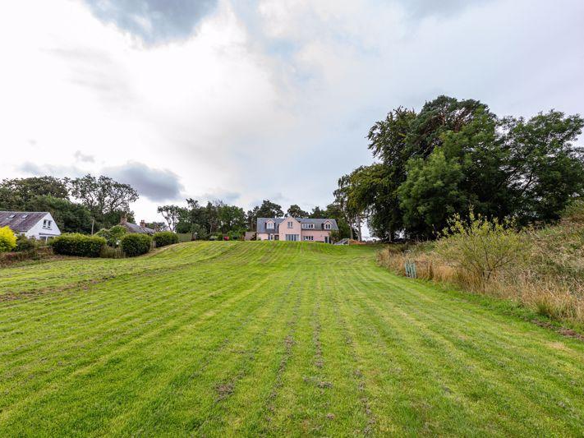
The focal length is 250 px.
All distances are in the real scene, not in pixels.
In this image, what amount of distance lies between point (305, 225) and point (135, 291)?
4469 centimetres

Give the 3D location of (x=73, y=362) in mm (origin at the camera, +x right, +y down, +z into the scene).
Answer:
(-3133, 2064, 3521)

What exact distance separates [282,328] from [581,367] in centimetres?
480

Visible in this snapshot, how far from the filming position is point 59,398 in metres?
2.77

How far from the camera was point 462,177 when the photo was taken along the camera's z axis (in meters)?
19.7

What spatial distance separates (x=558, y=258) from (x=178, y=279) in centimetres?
1383

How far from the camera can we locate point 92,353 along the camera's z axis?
12.5ft

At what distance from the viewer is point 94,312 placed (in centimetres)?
580

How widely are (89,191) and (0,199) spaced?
54.3 feet

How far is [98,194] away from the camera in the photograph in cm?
5654

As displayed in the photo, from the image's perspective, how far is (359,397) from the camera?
302 centimetres

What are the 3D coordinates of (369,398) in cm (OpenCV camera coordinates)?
(92, 214, 300)

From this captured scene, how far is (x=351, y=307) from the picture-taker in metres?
7.31

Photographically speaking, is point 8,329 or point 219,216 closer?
point 8,329

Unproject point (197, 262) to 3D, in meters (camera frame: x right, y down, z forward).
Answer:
(-7.22, 3.35, 18.92)

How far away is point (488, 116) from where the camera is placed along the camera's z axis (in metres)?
23.0

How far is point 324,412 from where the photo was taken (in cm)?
273

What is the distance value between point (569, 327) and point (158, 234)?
110 ft

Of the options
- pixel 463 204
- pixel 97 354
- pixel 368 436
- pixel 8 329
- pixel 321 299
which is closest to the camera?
pixel 368 436

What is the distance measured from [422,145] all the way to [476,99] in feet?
20.0

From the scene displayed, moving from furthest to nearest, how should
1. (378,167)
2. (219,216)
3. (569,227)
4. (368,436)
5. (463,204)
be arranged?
1. (219,216)
2. (378,167)
3. (463,204)
4. (569,227)
5. (368,436)

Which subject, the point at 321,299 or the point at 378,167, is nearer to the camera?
the point at 321,299

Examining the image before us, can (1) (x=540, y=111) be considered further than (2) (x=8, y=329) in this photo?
Yes
